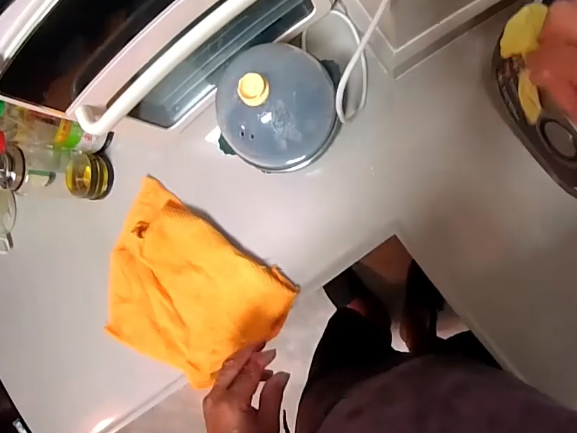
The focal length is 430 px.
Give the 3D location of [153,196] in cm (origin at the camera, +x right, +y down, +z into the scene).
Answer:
(-20.5, -2.2, 62.0)

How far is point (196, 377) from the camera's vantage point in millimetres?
613

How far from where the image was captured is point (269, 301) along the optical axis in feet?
1.839

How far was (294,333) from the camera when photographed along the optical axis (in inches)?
56.20

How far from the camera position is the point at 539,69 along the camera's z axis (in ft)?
0.958

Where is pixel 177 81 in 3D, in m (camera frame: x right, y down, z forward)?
(-0.160, -0.167, 0.548)

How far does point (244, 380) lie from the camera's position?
17.95 inches

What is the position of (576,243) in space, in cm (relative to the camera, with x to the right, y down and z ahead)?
(36.4, 4.4, 46.4)

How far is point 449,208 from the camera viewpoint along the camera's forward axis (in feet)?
1.759

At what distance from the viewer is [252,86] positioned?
0.412 m

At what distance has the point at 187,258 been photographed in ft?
1.950

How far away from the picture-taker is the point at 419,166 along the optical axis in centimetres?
54.3

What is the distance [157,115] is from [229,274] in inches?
9.07
